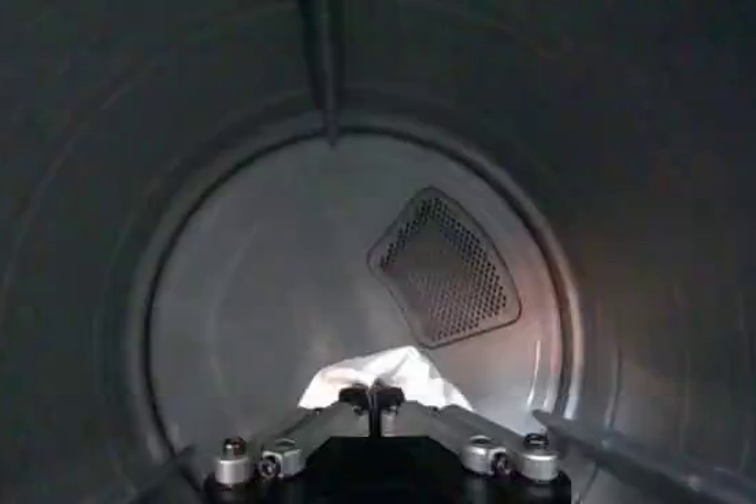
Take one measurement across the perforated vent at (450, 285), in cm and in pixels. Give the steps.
Physical size ≈ 21.8 cm
Edge pixels: (402, 211), (481, 331)
Size in pixels = √((481 − 402)² + (331 − 211)²) = 144 px
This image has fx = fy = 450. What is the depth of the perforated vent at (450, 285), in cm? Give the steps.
Distance = focal length × physical size / size in pixels = 450 × 21.8 / 144 = 68.1 cm
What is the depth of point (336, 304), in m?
0.714
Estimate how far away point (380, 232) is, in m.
0.710
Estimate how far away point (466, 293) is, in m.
0.686
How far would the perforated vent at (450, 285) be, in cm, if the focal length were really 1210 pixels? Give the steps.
Distance = focal length × physical size / size in pixels = 1210 × 21.8 / 144 = 183.2 cm
